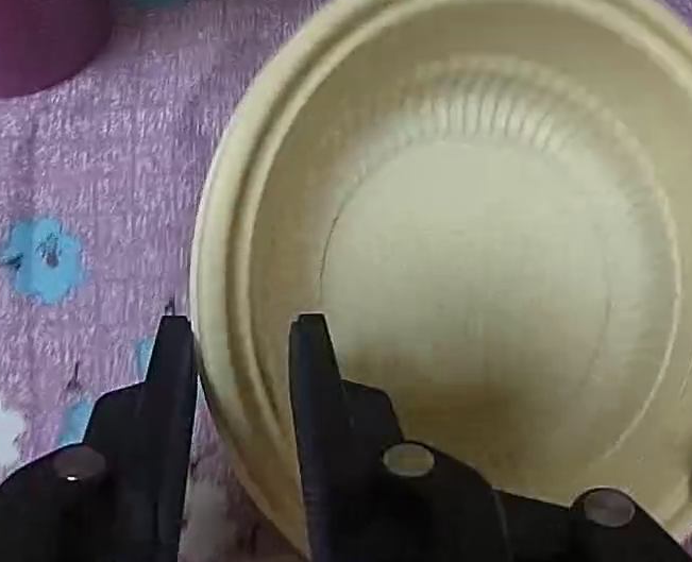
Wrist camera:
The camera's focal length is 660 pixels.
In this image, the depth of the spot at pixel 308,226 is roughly 15.9 centimetres.
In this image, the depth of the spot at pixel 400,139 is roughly 16.9 centimetres.
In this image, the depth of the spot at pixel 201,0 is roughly 18.6 centimetres.
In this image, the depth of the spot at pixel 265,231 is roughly 13.2 centimetres.
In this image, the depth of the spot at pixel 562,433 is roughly 17.0 centimetres.
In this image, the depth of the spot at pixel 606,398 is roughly 17.0 centimetres.
